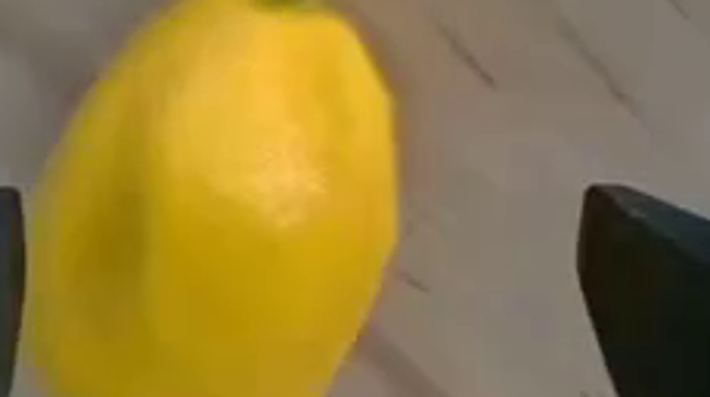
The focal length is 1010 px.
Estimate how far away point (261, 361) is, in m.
0.127
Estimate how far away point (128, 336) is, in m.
0.128
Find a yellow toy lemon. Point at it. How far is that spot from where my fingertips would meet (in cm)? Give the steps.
Where the fingertips would meet: at (323, 232), depth ≈ 10.9 cm
Yellow toy lemon: at (212, 221), depth ≈ 12.2 cm
Forward = object depth - fingertip depth = 12.2 - 10.9 = 1.3 cm
Right of the fingertips ≈ -1.2 cm
Down from the fingertips ≈ 0.1 cm
Total distance = √(forward² + right² + down²) = √(1.3² + (-1.2)² + 0.1²) = 1.8 cm
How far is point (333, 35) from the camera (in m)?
0.133
